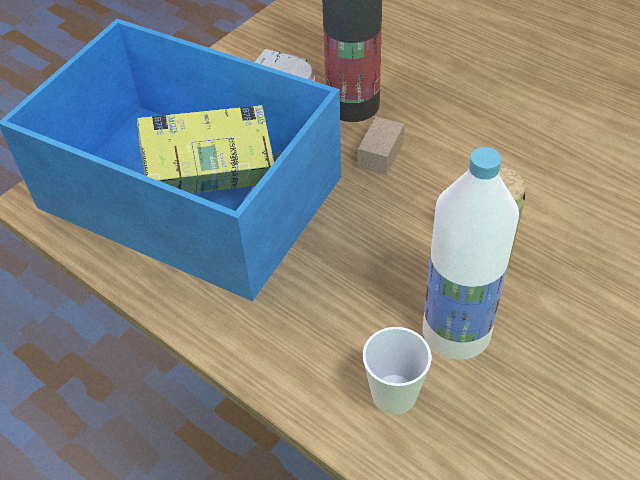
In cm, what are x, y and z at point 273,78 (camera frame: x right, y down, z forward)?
(-6.5, -22.7, 112.6)

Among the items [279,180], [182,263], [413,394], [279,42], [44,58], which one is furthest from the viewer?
[44,58]

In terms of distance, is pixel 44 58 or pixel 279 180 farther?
pixel 44 58

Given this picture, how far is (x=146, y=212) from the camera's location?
104.6 centimetres

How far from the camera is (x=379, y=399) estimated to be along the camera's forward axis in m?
0.94

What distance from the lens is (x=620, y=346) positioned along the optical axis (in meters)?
1.01

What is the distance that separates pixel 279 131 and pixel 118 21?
0.968 feet

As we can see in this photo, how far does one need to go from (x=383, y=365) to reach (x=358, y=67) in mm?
478

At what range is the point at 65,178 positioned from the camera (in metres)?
1.09

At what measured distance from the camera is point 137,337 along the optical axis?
1866 mm

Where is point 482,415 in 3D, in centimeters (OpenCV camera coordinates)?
(19.4, 21.0, 95.8)

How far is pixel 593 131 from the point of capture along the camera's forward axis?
4.143ft

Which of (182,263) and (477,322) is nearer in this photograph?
(477,322)

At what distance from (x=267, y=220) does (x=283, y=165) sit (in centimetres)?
7.4

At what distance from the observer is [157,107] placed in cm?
131.2

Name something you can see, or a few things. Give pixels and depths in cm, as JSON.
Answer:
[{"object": "bottle", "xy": [469, 258], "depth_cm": 85.3}, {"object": "cup", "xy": [396, 365], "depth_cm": 98.0}]

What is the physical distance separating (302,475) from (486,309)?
84.1cm

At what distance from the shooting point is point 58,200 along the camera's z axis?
1149 mm
